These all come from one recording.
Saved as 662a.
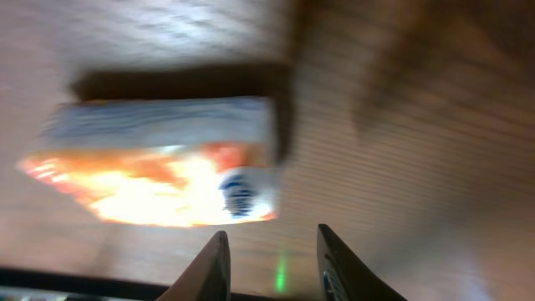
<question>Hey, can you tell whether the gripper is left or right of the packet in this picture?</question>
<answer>right</answer>
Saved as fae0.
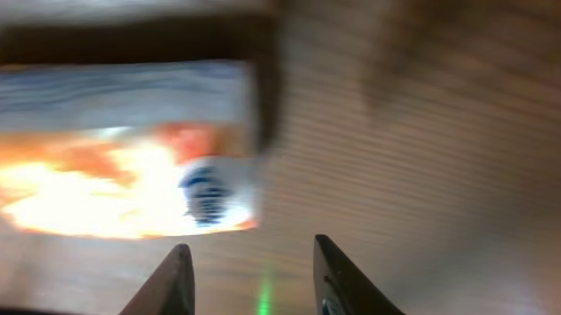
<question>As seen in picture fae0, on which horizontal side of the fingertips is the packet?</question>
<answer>left</answer>
